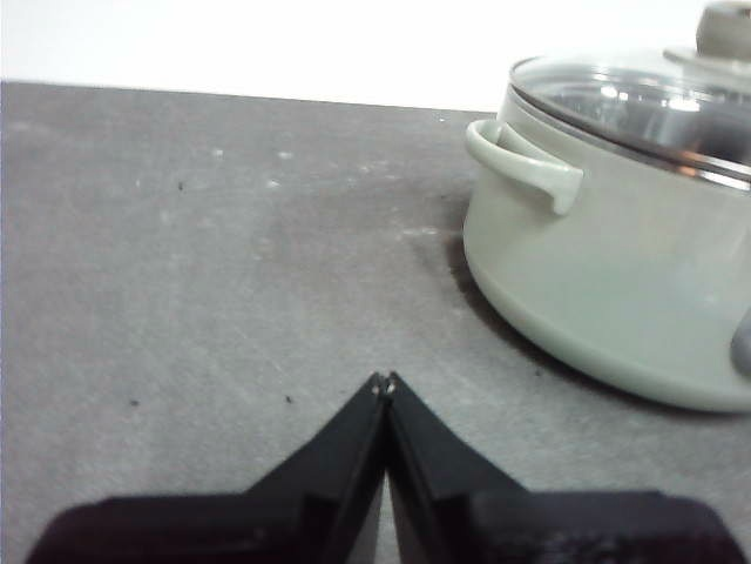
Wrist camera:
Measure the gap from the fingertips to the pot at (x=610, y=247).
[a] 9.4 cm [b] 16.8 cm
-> b
